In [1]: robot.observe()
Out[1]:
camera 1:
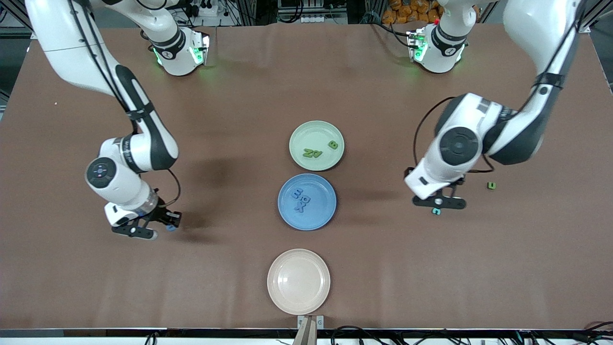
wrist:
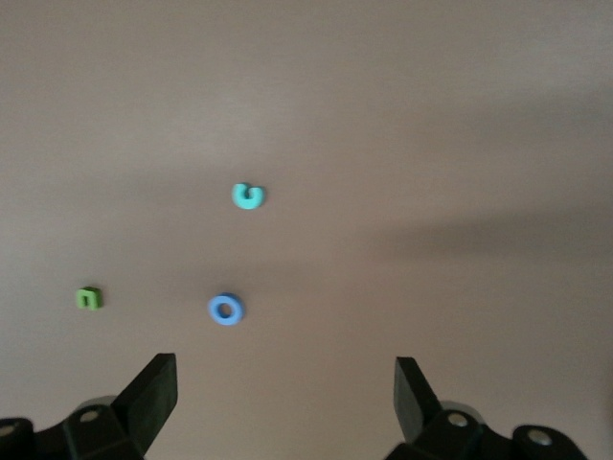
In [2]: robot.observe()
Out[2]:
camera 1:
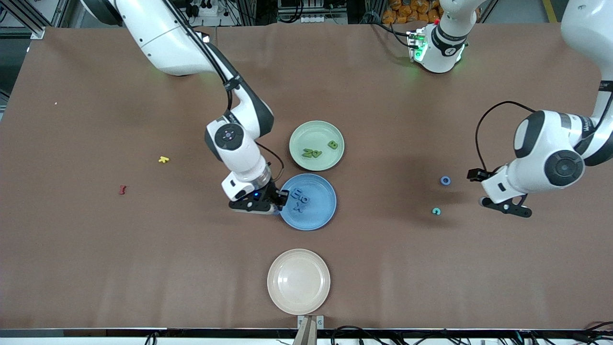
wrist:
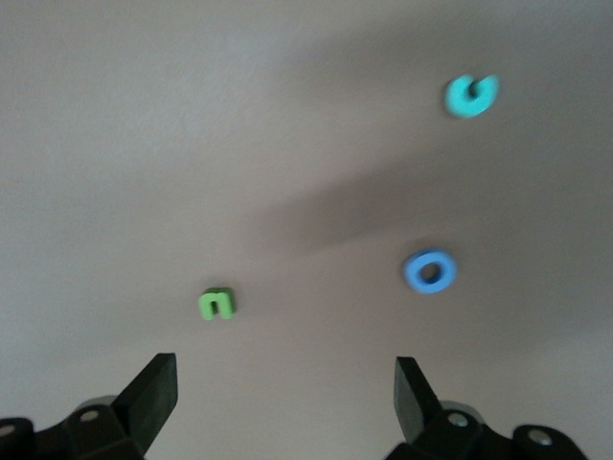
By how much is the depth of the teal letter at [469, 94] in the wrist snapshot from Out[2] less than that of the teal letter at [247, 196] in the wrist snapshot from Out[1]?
4.4 inches.

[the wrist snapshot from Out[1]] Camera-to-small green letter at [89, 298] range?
About 15.6 inches.

